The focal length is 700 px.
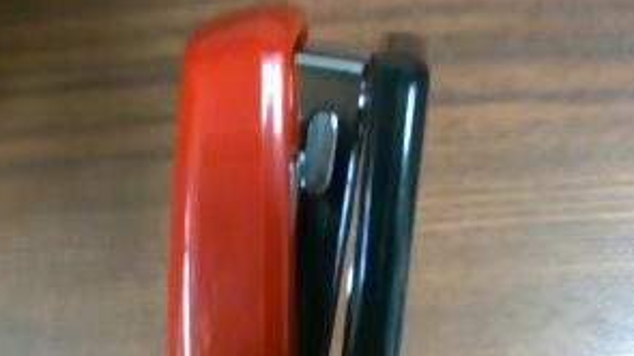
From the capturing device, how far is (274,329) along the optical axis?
0.240 ft

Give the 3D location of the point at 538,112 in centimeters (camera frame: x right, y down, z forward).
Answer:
(5.0, -1.5, 16.3)

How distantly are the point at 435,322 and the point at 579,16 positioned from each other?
79 mm

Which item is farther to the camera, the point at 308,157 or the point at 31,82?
the point at 31,82

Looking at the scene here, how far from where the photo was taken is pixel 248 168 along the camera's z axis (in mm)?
73

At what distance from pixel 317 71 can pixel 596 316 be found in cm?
12.2

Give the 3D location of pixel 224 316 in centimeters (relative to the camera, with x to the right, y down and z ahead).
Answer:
(-1.0, 1.5, 7.3)

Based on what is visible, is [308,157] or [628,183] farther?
[628,183]

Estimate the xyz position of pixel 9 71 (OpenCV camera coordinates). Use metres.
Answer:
(-0.078, -0.027, 0.174)

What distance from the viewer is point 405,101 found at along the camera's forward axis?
78 mm

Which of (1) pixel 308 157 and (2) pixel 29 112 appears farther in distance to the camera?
(2) pixel 29 112

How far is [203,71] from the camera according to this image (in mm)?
74

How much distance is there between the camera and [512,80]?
0.163 m

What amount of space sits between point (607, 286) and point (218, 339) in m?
0.125

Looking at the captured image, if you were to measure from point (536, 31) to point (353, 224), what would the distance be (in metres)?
0.099

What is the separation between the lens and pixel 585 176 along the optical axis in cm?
16.5

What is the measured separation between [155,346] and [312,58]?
127 mm

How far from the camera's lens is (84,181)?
177mm

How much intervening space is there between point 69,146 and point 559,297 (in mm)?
127

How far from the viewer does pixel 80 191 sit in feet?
0.582

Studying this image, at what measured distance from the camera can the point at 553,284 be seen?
0.556 ft
